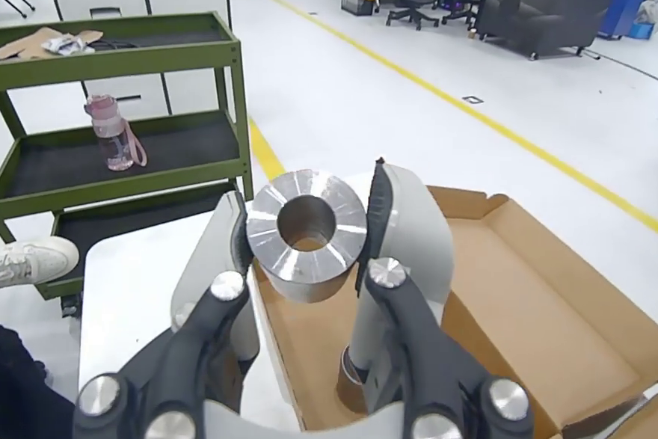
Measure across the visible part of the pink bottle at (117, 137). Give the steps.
Physical span ≈ 20.8 cm
Opposite edges: (101, 95), (129, 167)
Span in the image = √((129 − 101)² + (167 − 95)²) = 77 px
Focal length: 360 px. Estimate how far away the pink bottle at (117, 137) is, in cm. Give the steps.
Depth = focal length × physical span / span in the image = 360 × 20.8 / 77 = 97.2 cm
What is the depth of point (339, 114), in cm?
213.9
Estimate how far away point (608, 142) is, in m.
1.996
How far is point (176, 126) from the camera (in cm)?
117.6
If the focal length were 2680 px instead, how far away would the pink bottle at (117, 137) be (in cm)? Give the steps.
Depth = focal length × physical span / span in the image = 2680 × 20.8 / 77 = 723.9 cm
